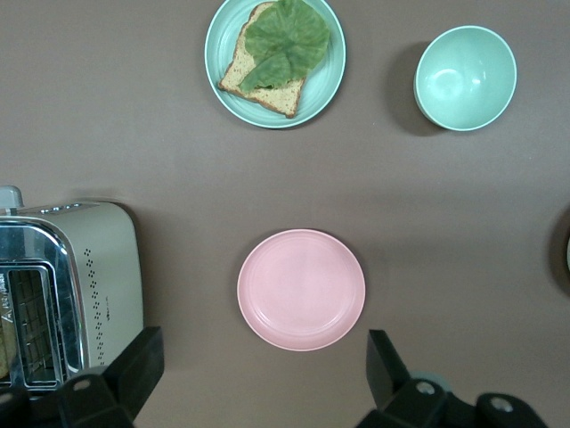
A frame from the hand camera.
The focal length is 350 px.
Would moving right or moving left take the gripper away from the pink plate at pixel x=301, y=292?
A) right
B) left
B
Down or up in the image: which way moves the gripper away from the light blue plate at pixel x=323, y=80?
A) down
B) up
A
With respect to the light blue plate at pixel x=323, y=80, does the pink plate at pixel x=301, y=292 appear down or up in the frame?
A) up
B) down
B
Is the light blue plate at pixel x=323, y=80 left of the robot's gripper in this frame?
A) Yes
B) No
B
